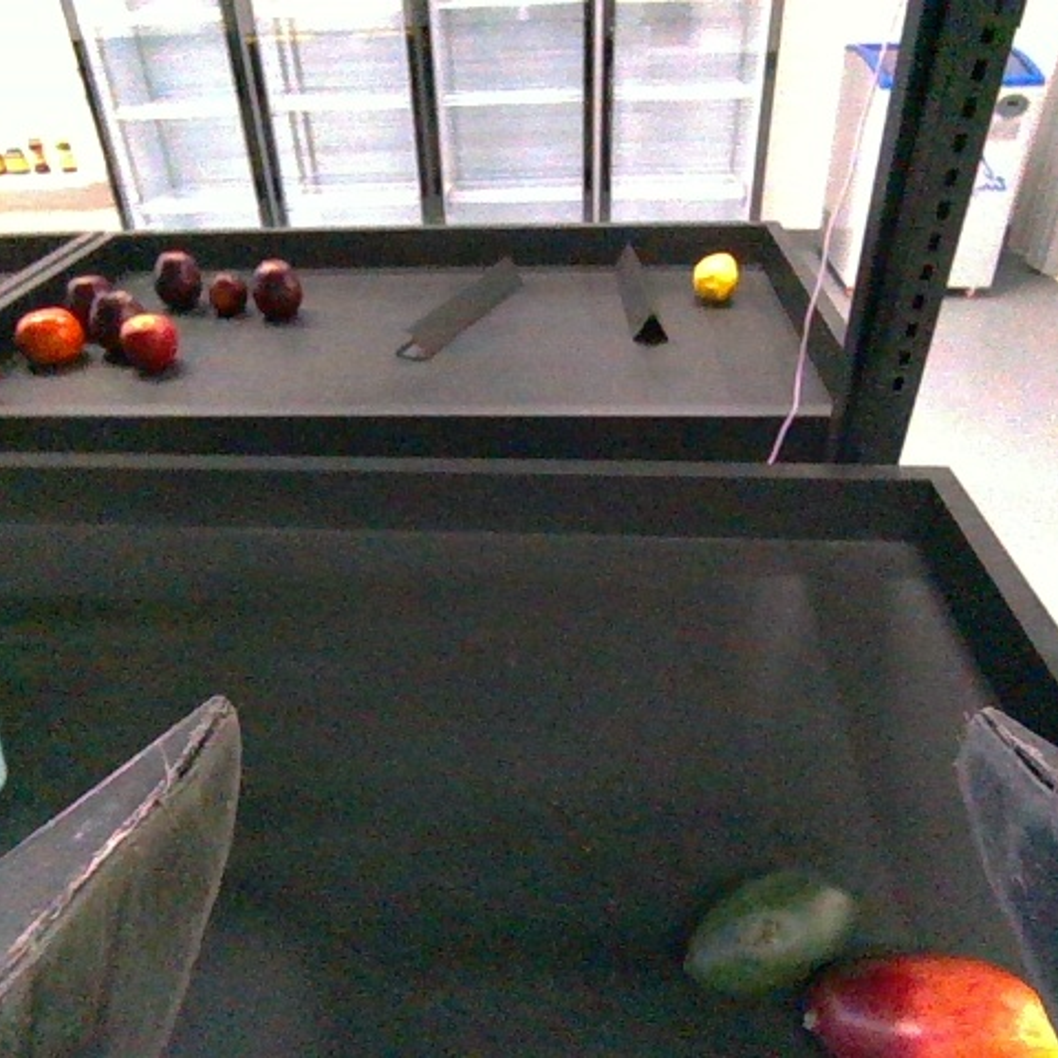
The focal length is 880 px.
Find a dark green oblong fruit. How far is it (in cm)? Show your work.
Position in the image: (770, 931)
Edge pixels: (697, 979), (837, 886)
Span in pixels = sqrt((837 - 697)^2 + (979 - 886)^2) = 168 px
Real span: about 9.0 cm
Depth = focal length * real span / span in pixels = 880 * 9.0 / 168 = 47.1 cm
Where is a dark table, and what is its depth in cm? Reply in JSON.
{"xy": [549, 684], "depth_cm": 68.2}
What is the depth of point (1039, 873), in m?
0.086
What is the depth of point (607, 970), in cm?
48.4
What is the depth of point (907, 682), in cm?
67.8
